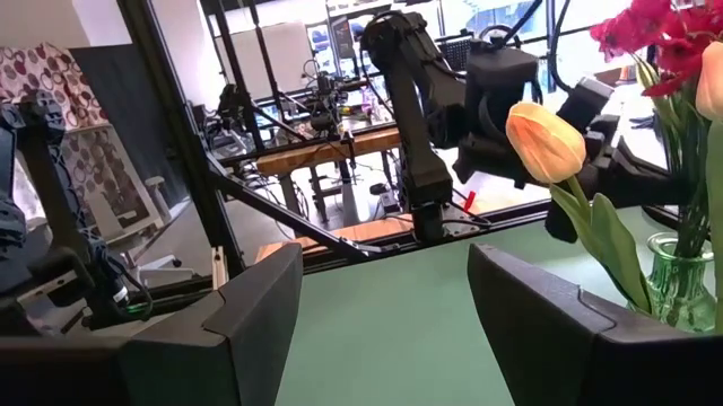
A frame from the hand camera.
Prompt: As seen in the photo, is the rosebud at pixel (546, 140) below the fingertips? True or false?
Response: false

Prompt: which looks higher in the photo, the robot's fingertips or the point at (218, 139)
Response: the point at (218, 139)

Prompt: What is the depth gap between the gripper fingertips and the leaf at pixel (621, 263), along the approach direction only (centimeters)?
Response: 7.7 centimeters

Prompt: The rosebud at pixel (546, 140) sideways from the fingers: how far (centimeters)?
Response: 8.4 centimeters to the right

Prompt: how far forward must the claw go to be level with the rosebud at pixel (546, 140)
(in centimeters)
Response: 9.1 centimeters

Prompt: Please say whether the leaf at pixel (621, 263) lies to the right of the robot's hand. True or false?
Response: true

